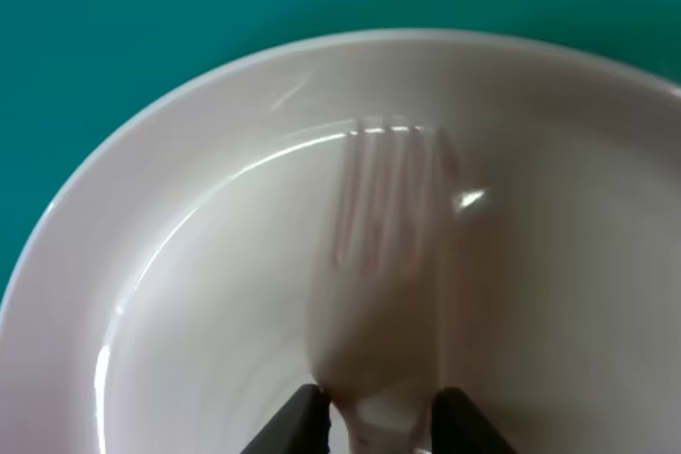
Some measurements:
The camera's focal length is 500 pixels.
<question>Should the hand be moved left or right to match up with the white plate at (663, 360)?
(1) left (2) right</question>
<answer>(2) right</answer>
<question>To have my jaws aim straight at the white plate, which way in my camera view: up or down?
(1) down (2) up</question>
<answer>(2) up</answer>
